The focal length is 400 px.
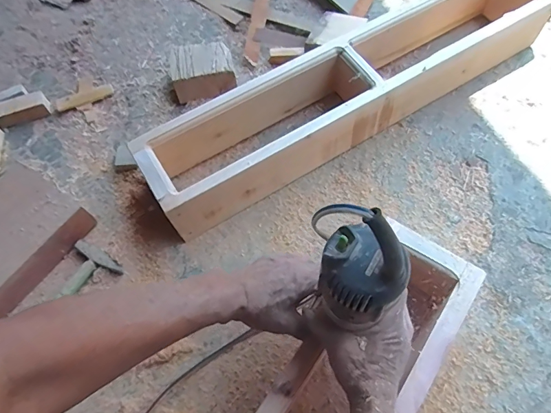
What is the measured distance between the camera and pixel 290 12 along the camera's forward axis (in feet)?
3.097

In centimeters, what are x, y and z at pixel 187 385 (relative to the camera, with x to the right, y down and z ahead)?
(-12.5, 25.7, 58.1)

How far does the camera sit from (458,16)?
32.68 inches

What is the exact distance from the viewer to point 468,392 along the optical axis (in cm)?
54.9

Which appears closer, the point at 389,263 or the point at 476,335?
the point at 389,263

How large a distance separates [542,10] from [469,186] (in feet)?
1.178

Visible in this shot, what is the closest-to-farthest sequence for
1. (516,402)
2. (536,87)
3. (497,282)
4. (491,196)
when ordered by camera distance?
(516,402), (497,282), (491,196), (536,87)

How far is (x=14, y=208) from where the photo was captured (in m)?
0.659

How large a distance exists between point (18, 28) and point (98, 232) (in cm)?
58.6

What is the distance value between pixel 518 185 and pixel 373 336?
17.84 inches

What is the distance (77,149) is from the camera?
799 mm

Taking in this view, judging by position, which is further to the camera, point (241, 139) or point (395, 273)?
point (241, 139)

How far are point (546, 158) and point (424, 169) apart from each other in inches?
8.65

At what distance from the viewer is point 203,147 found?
717 millimetres

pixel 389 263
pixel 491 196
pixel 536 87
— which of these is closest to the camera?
pixel 389 263

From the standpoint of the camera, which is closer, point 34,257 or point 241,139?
point 34,257

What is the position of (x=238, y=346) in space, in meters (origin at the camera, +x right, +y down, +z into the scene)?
(-0.054, 0.209, 0.603)

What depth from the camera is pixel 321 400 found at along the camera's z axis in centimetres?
56.2

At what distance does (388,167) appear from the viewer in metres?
0.720

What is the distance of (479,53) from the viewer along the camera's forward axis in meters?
0.712

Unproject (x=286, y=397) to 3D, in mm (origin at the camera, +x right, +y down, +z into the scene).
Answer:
(14, 223, 468)

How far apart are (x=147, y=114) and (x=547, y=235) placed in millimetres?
760

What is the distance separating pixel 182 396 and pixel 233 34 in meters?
0.749
